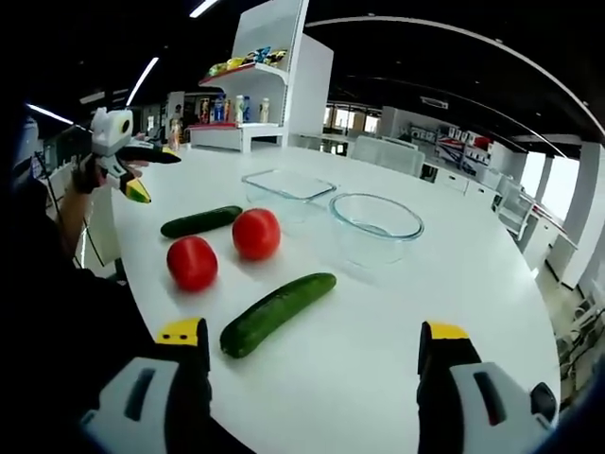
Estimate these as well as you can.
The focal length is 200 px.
### Give the depth of the round bowl at (x=374, y=219) relative to the camera. No need to be exact. Reply in plain English.
Relative to the camera, the round bowl at (x=374, y=219) sits at a depth of 41 cm.

### whats closer to the camera the point at (x=355, y=113) or the rectangular dish at (x=286, y=185)
Reply in plain English.
From the camera's viewpoint, the closer of the point at (x=355, y=113) and the rectangular dish at (x=286, y=185) is the rectangular dish at (x=286, y=185).

### What's the spatial distance between the round bowl at (x=374, y=219) and the rectangular dish at (x=286, y=185)? No need to be exact. Reply in plain English.
Going straight from the round bowl at (x=374, y=219) to the rectangular dish at (x=286, y=185) covers 25 cm.

### Which has the larger distance to the camera, the point at (x=274, y=255) or the point at (x=432, y=309)? Reply in plain English.
Between the point at (x=274, y=255) and the point at (x=432, y=309), the greater distance from the camera belongs to the point at (x=274, y=255).

